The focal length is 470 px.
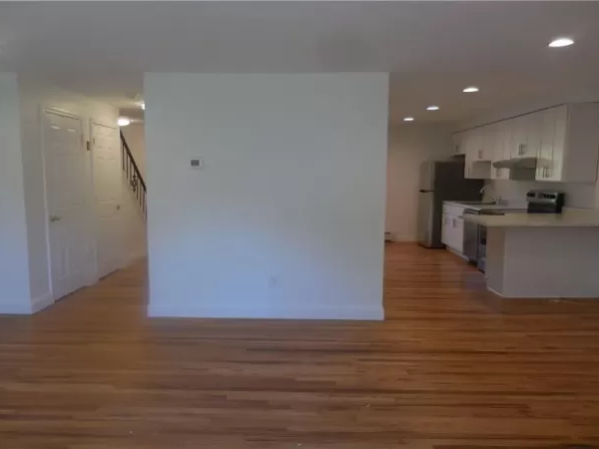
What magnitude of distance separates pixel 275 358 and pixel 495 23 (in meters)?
2.68

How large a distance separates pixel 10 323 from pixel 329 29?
3.81 metres

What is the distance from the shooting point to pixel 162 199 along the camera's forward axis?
171 inches

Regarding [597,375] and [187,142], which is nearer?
[597,375]

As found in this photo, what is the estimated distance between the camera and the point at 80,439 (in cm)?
248

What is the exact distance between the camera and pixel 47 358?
3503 mm

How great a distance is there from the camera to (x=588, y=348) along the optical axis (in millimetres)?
3805

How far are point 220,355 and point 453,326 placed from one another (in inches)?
84.0

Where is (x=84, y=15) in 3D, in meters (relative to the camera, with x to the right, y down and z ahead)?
(-1.21, -1.17, 2.61)

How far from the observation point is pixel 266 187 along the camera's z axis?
14.2 ft

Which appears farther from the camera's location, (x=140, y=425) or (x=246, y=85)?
(x=246, y=85)

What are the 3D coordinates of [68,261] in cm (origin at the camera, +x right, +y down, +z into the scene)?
(-261, 42, 523)

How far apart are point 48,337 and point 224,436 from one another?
2.22 metres

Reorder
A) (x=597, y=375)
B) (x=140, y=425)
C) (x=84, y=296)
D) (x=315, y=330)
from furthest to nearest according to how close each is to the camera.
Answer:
1. (x=84, y=296)
2. (x=315, y=330)
3. (x=597, y=375)
4. (x=140, y=425)

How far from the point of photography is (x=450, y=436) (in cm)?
255

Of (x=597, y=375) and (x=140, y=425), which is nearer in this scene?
(x=140, y=425)

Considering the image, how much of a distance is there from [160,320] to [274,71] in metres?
2.51

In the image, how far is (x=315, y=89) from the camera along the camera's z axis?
4.21 m

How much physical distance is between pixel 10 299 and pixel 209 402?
2.85 metres

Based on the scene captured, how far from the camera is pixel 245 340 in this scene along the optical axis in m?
3.91

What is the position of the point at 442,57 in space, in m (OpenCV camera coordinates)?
(1.08, -1.26, 3.57)

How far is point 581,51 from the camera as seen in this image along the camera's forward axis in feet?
11.4

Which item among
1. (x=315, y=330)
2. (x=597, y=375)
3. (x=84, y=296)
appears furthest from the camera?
(x=84, y=296)
